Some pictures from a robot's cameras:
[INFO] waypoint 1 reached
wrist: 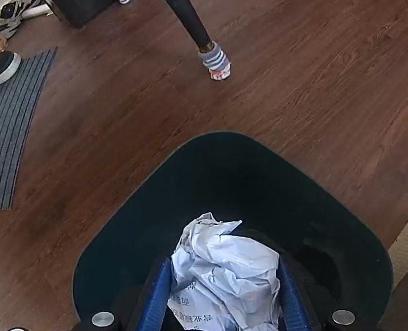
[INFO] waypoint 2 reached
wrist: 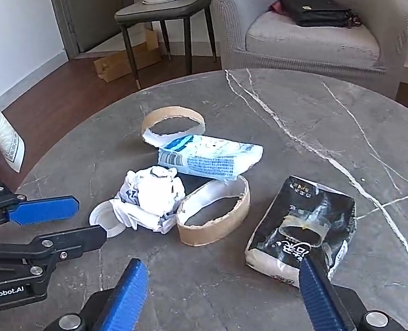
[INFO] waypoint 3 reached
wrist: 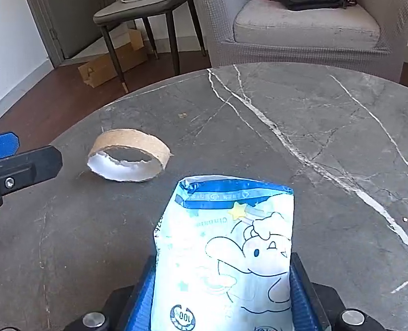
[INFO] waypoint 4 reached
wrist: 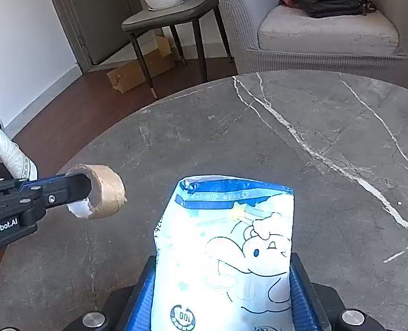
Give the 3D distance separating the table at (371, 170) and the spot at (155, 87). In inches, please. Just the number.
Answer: 61.8
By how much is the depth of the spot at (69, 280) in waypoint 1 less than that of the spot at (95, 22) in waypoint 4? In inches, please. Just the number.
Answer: 66.5
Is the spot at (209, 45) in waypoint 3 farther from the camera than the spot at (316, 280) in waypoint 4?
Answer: yes
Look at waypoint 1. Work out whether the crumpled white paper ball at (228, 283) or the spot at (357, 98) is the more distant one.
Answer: spot at (357, 98)
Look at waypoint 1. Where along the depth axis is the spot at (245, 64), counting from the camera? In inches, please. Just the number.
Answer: 26.2
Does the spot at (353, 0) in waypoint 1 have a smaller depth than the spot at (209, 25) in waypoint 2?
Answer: yes
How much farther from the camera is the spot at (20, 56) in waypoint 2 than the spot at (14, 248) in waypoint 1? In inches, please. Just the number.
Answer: 47.5
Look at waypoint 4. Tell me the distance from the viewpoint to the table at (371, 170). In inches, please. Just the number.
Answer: 8.2
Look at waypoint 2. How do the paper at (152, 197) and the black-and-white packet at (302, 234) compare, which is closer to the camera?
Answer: black-and-white packet
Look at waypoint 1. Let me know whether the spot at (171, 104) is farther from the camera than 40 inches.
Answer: no
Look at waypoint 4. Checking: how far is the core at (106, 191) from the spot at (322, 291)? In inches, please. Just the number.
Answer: 6.1
